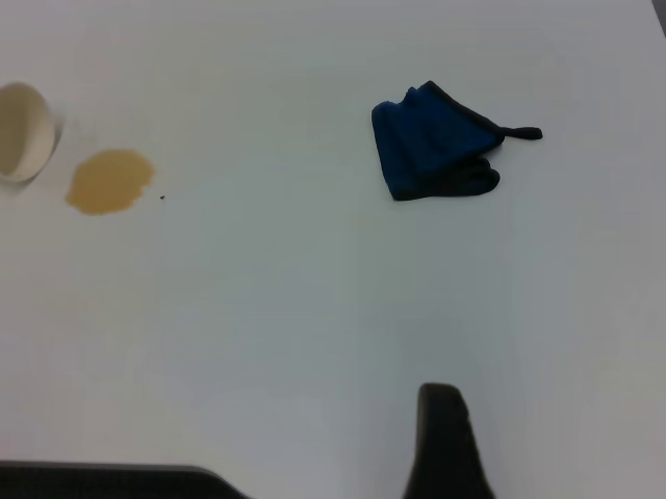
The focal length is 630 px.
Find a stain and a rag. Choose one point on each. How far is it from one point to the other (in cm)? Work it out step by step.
Stain: pixel (109, 182), depth ≈ 61.1 cm
Rag: pixel (432, 156), depth ≈ 59.5 cm
Difference in the image plane ≈ 30.8 cm
Depth difference = 61.1 − 59.5 = 1.6 cm
Total distance = √(difference in the image plane² + depth difference²) = √(30.8² + 1.6²) = 30.8 cm
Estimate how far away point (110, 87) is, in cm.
68.2
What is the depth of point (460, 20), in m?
0.722
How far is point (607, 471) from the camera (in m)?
0.447
